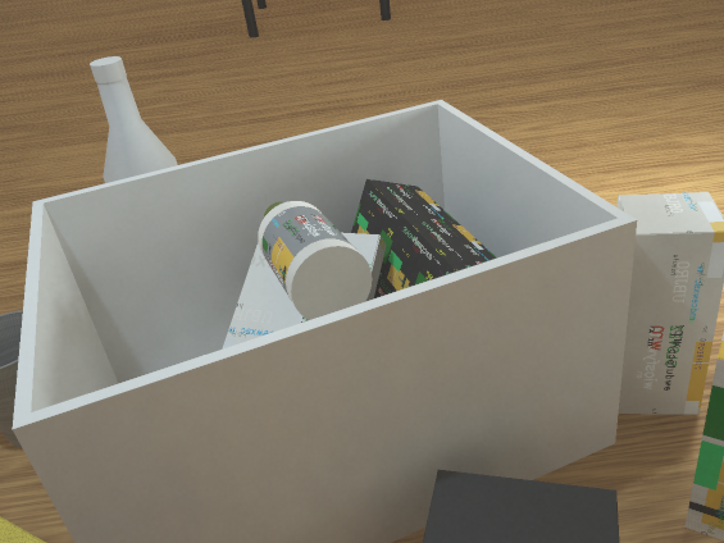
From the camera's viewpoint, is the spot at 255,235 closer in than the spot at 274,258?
No.
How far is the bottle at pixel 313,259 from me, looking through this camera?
48.0 cm.
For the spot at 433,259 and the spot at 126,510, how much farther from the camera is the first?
13.3 cm.
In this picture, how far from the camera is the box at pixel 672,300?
53.1 cm.
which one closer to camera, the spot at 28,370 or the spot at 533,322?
The spot at 28,370.
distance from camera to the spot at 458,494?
46.4 cm.
